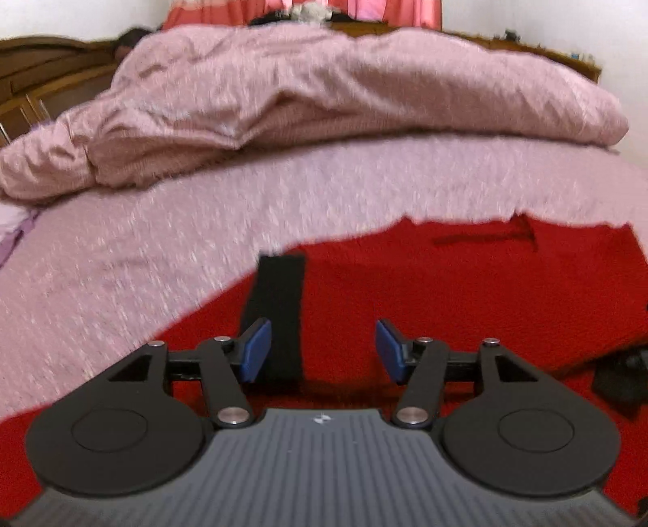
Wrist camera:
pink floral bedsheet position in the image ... (162, 227)
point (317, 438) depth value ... 0.05 meters
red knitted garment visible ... Yes
